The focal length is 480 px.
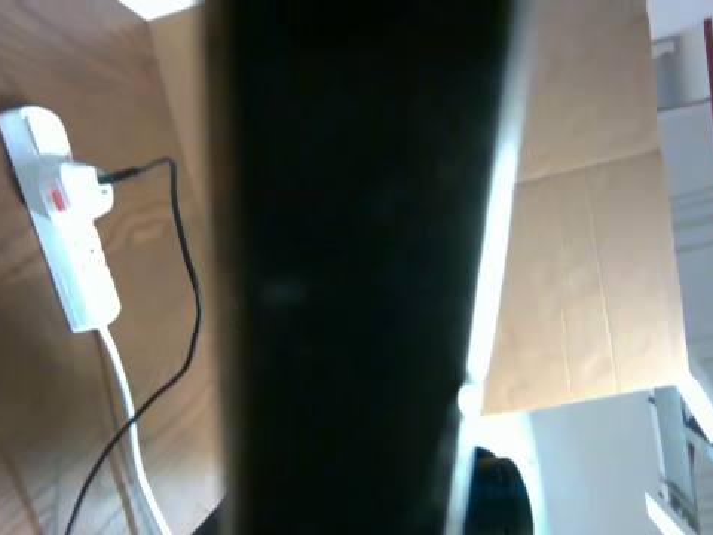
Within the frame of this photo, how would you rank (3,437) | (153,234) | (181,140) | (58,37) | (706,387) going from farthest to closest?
1. (706,387)
2. (181,140)
3. (153,234)
4. (58,37)
5. (3,437)

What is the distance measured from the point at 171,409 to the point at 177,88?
525 mm

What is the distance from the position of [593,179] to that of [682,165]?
8.397ft

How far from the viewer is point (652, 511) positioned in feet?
11.520

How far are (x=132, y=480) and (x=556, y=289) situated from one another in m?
0.693

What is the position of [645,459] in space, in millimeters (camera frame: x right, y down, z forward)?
(2069, 1383, 3568)

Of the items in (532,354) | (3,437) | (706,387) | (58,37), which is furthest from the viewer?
(706,387)

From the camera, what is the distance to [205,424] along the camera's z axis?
0.676 m

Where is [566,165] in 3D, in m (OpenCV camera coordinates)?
(0.336, -0.164, 0.795)

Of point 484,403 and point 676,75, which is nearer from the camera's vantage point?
point 484,403

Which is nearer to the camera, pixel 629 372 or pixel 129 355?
pixel 129 355

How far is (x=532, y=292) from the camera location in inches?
33.06

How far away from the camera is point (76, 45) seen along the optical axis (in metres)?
0.543

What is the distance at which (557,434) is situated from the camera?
3579 millimetres

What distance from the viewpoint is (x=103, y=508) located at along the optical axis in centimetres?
42.0

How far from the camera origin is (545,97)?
2.543 ft

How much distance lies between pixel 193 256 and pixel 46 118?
1.219 feet

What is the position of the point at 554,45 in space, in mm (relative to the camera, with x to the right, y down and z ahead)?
(304, -342, 758)

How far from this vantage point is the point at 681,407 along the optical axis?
3132 millimetres

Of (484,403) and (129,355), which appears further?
(484,403)

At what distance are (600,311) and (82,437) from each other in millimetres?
785

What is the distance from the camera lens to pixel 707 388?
8.537 feet

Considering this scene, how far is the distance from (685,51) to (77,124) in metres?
3.188
